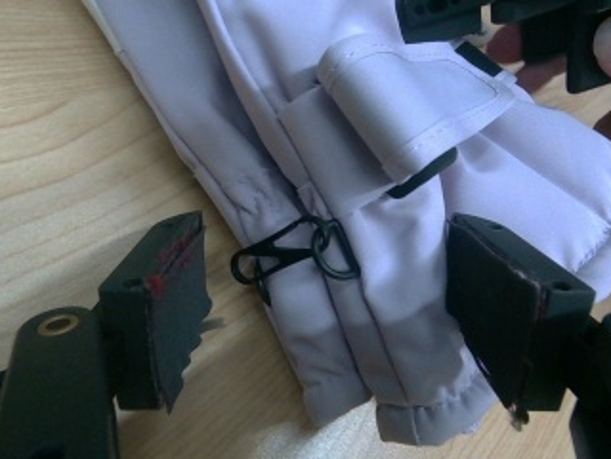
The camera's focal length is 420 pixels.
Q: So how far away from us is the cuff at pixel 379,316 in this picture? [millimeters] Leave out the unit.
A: 88
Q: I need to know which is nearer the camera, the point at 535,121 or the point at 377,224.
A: point at 377,224
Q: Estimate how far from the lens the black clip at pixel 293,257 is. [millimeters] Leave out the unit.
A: 91
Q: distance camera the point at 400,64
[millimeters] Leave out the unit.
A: 86
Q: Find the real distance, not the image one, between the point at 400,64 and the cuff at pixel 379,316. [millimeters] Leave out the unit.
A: 52
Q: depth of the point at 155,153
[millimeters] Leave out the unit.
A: 118
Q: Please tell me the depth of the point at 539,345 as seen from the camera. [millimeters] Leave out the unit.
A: 69
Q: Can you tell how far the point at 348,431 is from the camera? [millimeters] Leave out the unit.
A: 111
